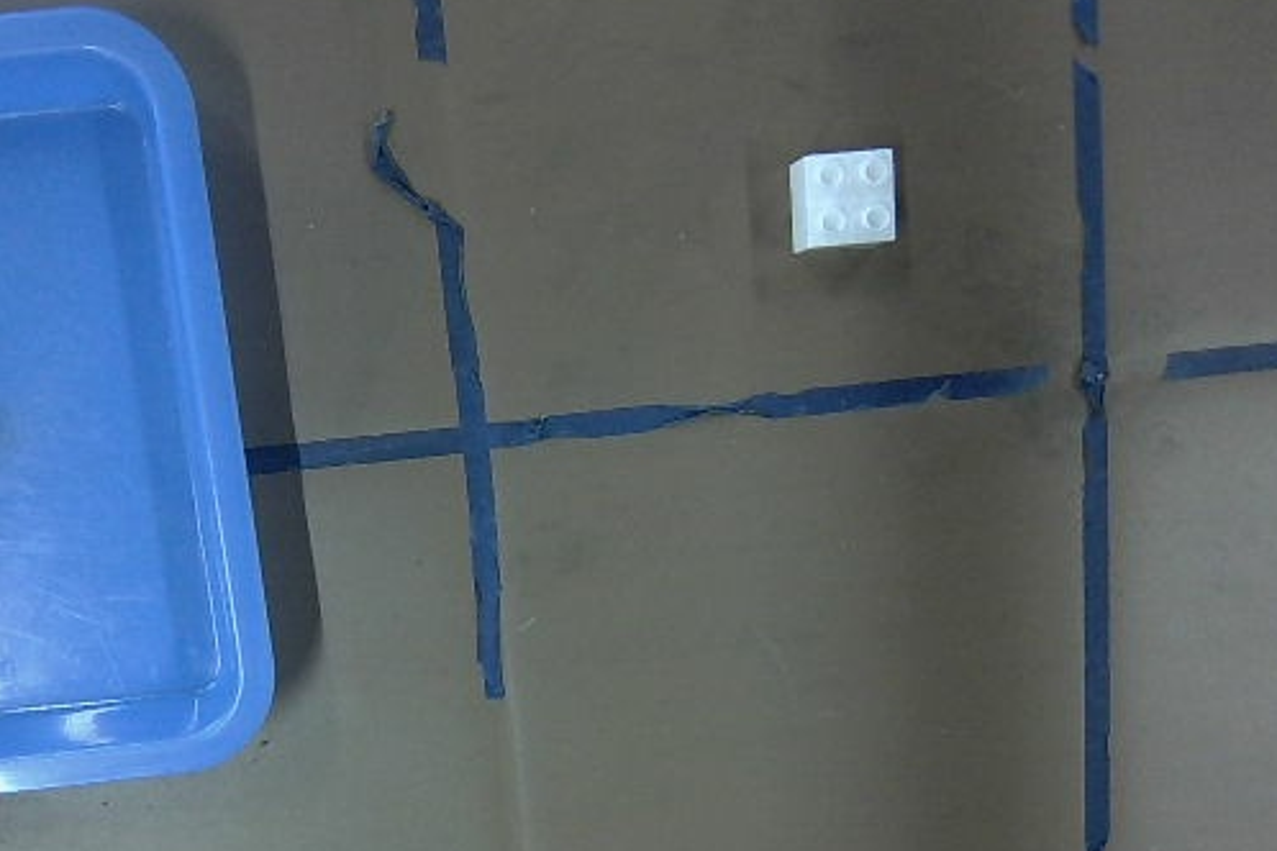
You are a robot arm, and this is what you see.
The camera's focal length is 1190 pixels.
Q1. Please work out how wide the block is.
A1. Just about 3.5 cm.

